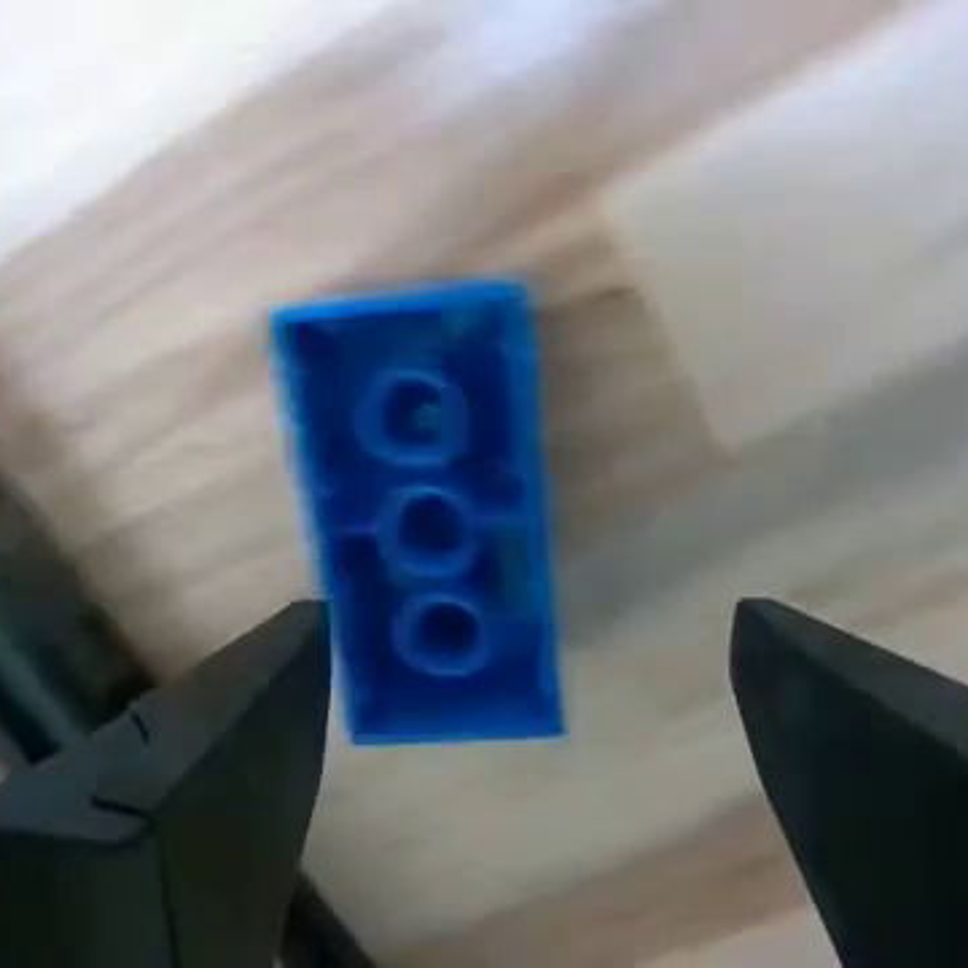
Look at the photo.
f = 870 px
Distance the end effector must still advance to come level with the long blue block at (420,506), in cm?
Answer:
Still 2.1 centimetres.
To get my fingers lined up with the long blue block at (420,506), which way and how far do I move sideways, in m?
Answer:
Close to 0.014 metres to the left.
